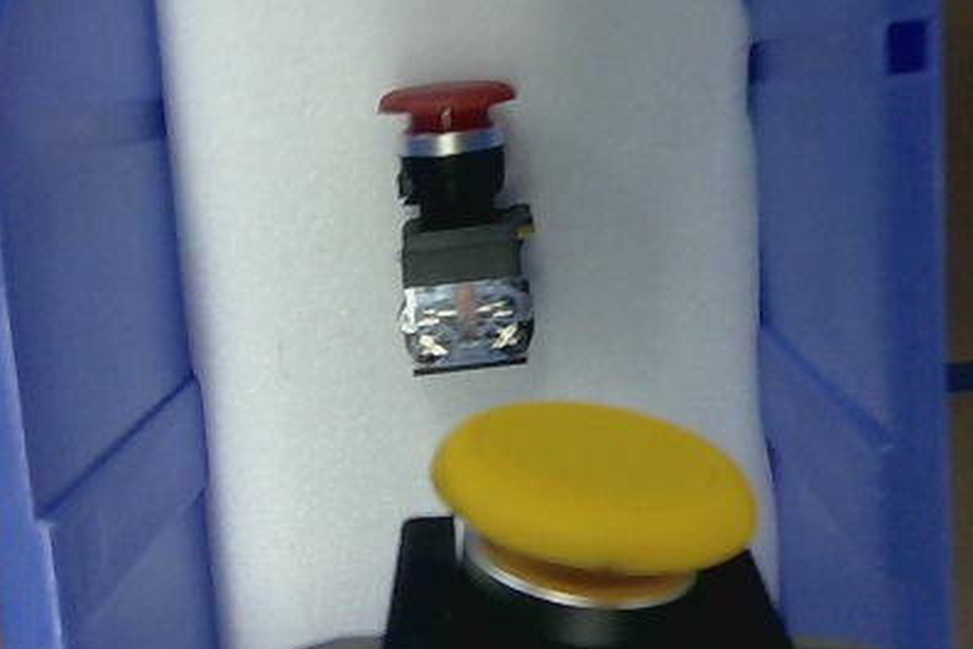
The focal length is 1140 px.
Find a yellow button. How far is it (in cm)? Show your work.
Pixel: (579, 486)
Endpoints: (435, 462), (752, 514)
Apparent span = sqrt((752 - 435)^2 + (514 - 462)^2) = 321 px
Real span: about 4.2 cm
Distance from the camera = focal length * real span / apparent span = 1140 * 4.2 / 321 = 14.9 cm
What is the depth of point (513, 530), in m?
0.140
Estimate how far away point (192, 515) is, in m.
0.328
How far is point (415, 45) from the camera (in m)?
0.326
